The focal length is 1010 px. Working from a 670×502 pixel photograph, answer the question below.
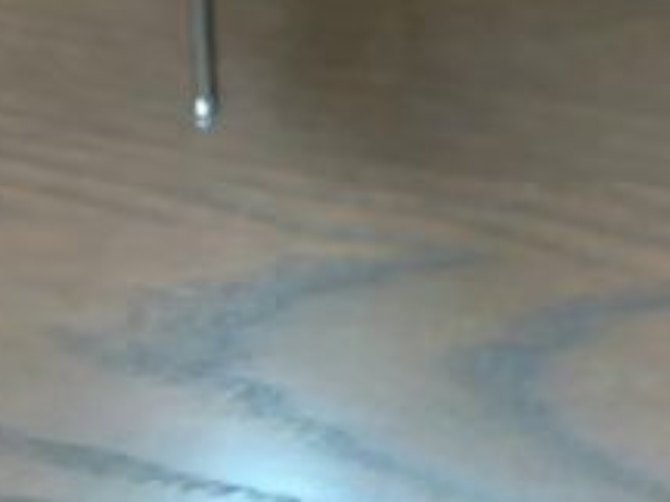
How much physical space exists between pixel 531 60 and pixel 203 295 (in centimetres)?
12.3

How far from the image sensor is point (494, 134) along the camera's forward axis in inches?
12.02

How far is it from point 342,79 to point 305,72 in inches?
0.45

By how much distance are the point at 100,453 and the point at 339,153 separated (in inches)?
4.49

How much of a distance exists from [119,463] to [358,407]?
0.073m

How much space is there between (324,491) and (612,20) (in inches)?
6.63

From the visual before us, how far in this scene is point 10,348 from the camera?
315 mm

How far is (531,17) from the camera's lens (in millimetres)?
304

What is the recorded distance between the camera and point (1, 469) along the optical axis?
0.316 meters

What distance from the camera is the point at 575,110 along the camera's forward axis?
304 mm

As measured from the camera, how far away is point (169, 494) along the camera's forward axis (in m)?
0.314

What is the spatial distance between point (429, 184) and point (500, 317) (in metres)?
0.046

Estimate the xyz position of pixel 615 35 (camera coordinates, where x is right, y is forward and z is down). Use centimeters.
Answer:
(8.7, 30.3, -6.7)

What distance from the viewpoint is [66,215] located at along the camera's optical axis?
313 mm

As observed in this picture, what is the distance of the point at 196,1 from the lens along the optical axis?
0.308m

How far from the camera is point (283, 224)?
0.310 meters

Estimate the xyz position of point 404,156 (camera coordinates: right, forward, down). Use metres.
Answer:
(0.022, 0.307, -0.029)

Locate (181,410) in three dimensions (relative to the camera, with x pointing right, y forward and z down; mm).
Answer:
(-45, 313, 47)
